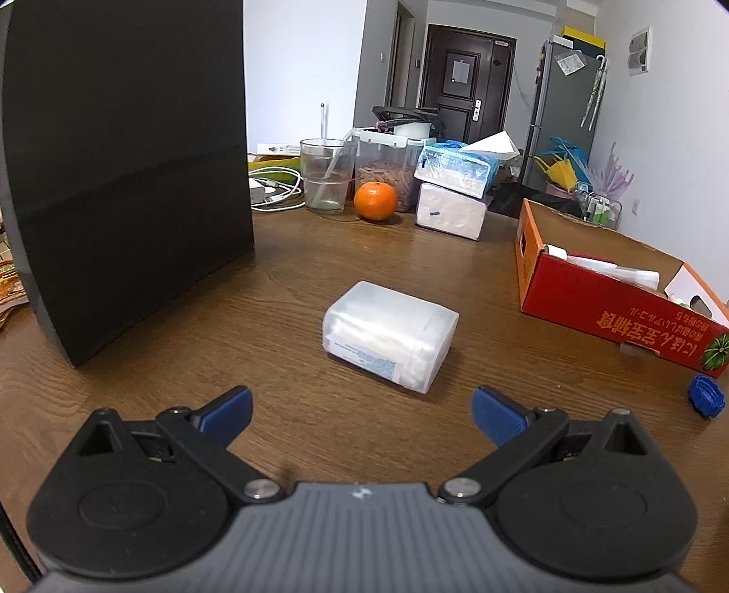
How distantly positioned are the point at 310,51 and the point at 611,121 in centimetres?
242.9

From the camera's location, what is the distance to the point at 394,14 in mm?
2524

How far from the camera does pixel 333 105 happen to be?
2.467 metres

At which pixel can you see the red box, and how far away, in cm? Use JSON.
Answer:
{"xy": [610, 315], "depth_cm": 29.0}

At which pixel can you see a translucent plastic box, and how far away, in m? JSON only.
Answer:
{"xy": [389, 336], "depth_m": 0.225}

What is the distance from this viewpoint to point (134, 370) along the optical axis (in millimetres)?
216

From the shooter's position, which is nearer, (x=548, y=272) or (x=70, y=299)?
(x=70, y=299)

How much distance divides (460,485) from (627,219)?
7.068 feet

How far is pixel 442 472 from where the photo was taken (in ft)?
0.593

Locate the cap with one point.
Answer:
[706, 396]

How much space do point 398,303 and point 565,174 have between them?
2610 mm

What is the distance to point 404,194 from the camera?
530 mm

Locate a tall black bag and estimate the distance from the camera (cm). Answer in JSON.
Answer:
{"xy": [122, 172], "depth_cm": 20.3}

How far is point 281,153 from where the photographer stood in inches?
23.01

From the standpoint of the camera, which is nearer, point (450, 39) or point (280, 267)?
point (280, 267)

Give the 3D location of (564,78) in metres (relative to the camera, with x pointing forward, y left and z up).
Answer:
(2.097, -1.673, 1.842)

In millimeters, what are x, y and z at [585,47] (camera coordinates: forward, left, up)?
(1902, -1895, 2155)

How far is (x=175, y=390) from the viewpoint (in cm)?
20.7

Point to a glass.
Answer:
(327, 177)

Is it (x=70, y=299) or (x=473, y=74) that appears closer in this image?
(x=70, y=299)

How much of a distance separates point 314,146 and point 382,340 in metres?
0.340

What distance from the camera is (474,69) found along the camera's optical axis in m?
3.660
